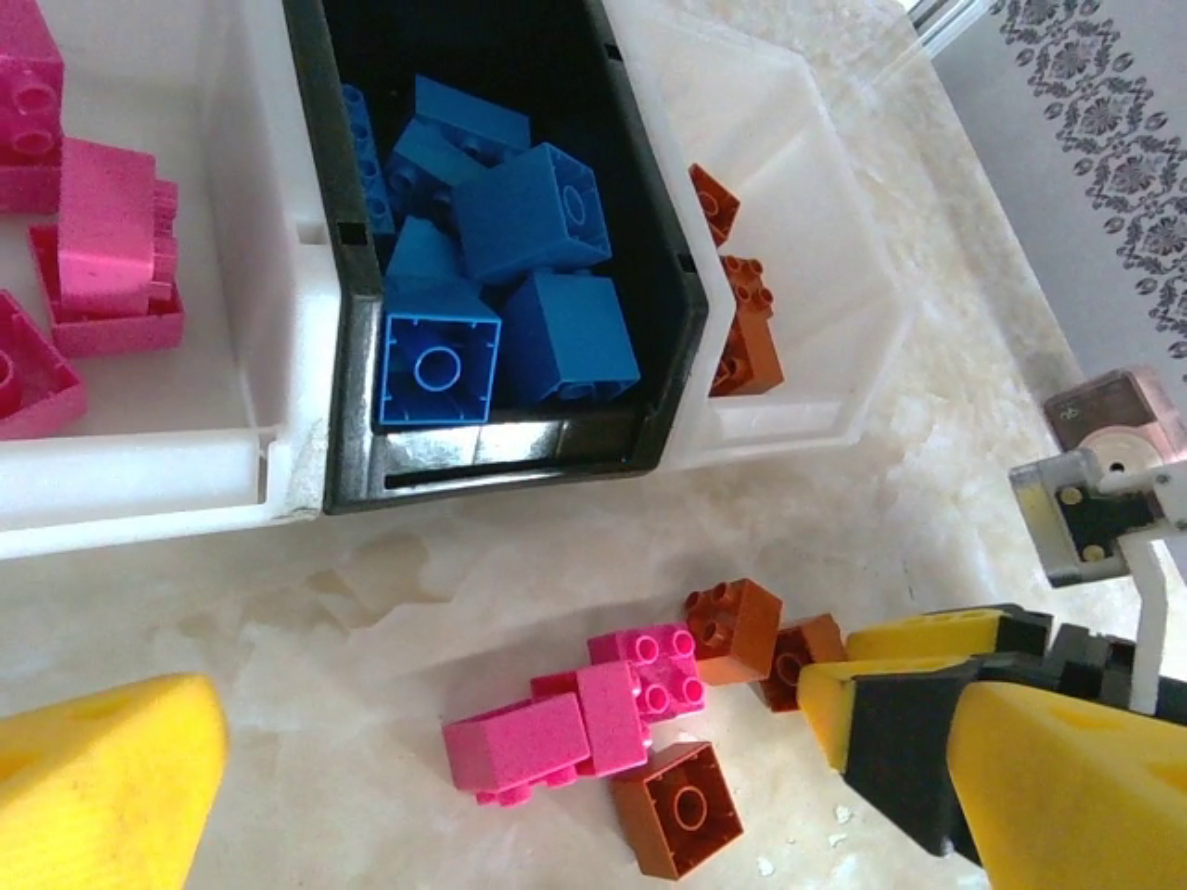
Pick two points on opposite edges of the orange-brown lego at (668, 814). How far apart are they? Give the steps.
Real span ≈ 3.6 cm
Opposite edges: (626, 832), (728, 791)
Apparent span = √((728 - 626)² + (832 - 791)²) = 110 px
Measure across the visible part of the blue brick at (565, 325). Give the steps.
Real span ≈ 4.1 cm
Opposite edges: (562, 275), (571, 399)
Apparent span = √((571 - 562)² + (399 - 275)²) = 124 px
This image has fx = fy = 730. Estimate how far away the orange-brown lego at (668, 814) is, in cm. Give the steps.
Depth = focal length × real span / apparent span = 730 × 3.6 / 110 = 23.9 cm
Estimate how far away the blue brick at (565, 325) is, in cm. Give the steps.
Depth = focal length × real span / apparent span = 730 × 4.1 / 124 = 24.1 cm
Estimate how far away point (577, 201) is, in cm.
23.7
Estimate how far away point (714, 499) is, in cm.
32.0
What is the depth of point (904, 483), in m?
0.40
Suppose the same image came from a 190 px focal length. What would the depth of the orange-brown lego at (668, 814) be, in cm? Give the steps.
Depth = focal length × real span / apparent span = 190 × 3.6 / 110 = 6.2 cm
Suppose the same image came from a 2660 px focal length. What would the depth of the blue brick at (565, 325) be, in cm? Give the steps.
Depth = focal length × real span / apparent span = 2660 × 4.1 / 124 = 88.0 cm
